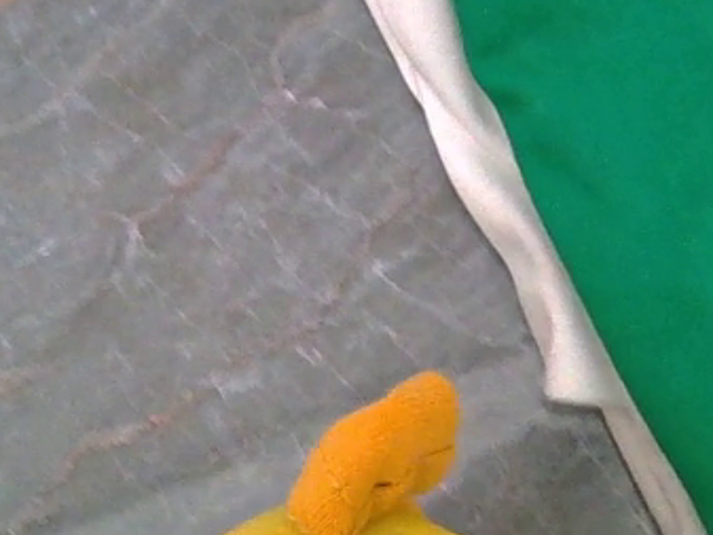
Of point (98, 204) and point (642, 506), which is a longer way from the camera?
Point (98, 204) is the more distant one.
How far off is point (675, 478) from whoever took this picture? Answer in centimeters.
Close to 15.5 cm.
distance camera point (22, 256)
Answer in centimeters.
It's 21.7 cm away.
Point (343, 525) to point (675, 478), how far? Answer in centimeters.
Best guess: 10.0 cm.
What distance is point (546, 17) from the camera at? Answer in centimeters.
Estimated at 15.9 cm.
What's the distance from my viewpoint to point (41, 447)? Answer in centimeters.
About 20.3 cm.
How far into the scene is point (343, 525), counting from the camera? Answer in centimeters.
It's about 7.8 cm away.
